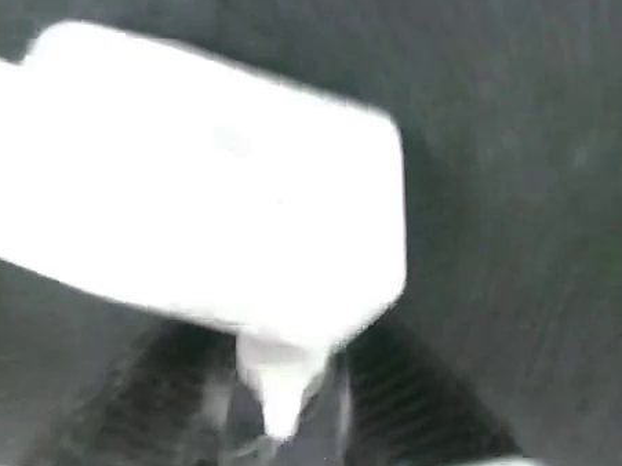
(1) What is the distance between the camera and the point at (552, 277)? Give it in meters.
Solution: 0.099 m
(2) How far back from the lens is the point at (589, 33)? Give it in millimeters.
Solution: 70 mm
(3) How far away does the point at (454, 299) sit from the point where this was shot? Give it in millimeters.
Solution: 107 mm
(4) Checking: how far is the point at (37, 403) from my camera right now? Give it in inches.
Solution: 6.5 in
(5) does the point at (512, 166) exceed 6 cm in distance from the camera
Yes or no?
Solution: yes
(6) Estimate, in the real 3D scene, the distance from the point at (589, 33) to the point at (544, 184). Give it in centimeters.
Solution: 2.3 cm
